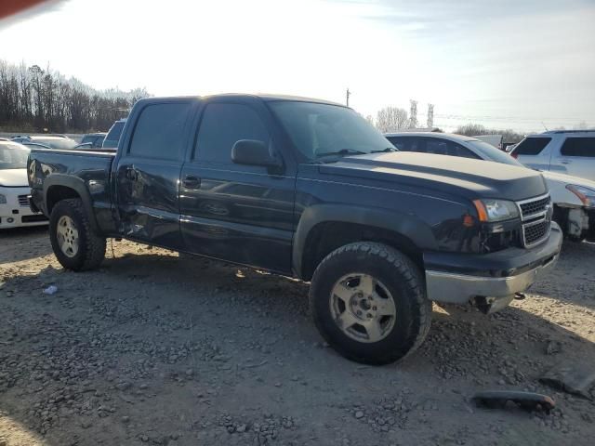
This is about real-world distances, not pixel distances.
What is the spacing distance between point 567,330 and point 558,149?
7.06 meters

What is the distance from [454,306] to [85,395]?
3.26 m

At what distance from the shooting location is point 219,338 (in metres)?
3.97

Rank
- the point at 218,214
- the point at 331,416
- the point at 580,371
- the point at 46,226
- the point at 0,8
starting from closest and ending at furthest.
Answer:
the point at 0,8
the point at 331,416
the point at 580,371
the point at 218,214
the point at 46,226

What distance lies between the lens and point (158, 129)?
16.3ft

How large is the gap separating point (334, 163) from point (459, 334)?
1763mm

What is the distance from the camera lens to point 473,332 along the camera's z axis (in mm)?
4125

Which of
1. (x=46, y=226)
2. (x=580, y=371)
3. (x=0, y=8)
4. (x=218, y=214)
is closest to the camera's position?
(x=0, y=8)

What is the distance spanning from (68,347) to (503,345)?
11.1ft

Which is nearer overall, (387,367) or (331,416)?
(331,416)

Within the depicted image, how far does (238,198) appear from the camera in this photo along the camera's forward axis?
13.5 feet

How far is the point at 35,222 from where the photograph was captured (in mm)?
8086

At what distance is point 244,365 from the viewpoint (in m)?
3.53

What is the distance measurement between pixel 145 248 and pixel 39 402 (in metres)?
4.31

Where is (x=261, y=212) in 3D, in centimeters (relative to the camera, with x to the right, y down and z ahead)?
(-29, -9, 400)

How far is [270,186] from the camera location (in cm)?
394

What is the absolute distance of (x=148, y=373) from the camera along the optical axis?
3377 millimetres

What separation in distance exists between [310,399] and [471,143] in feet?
18.2

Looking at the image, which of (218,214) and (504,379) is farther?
(218,214)

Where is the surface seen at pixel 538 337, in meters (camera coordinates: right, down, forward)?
(1.98, 0.94, 4.04)

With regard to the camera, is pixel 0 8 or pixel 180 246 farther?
pixel 180 246

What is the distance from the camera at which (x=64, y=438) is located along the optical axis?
264 cm

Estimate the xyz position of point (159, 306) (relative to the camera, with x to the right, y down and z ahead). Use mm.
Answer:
(-1320, 796, 4695)
